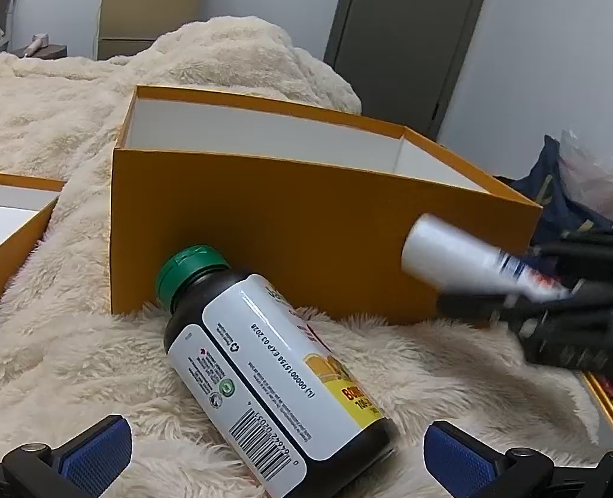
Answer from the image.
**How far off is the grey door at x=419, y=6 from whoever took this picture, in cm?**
219.1 cm.

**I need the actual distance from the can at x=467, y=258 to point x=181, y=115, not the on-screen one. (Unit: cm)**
29.5 cm.

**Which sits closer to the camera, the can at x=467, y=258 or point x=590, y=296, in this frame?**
Point x=590, y=296.

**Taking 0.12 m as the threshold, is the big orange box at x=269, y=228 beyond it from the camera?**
Yes.

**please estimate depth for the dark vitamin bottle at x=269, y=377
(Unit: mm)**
171 mm.

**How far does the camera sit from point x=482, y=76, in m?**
2.306 m.

